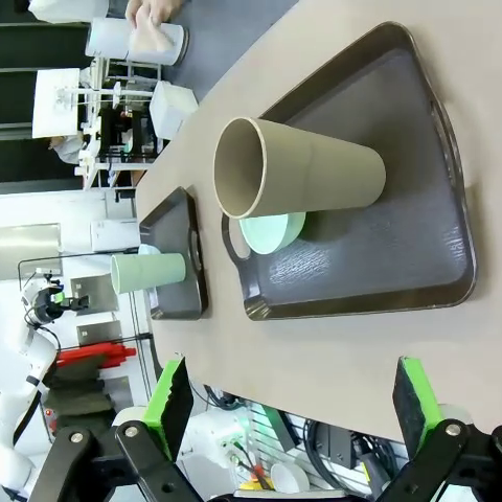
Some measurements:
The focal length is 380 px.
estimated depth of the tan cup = 29.5 cm
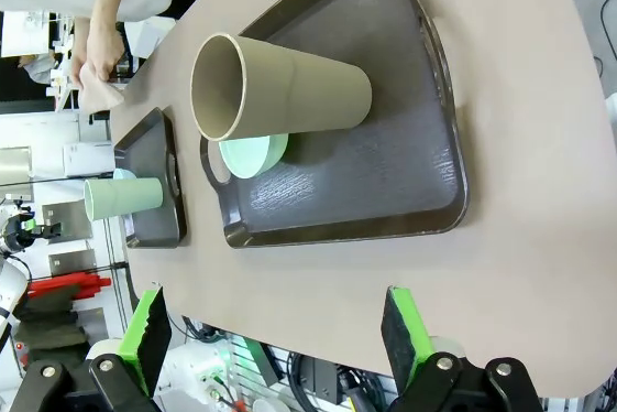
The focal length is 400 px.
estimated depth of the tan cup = 30.0 cm
